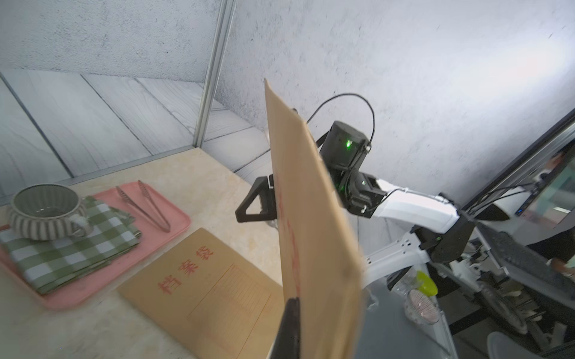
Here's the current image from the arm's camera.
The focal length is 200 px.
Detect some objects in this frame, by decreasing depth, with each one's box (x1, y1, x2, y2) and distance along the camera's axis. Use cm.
- black keyboard: [476, 223, 575, 300]; 55.5 cm
- pink tray: [0, 182, 191, 310]; 37.1 cm

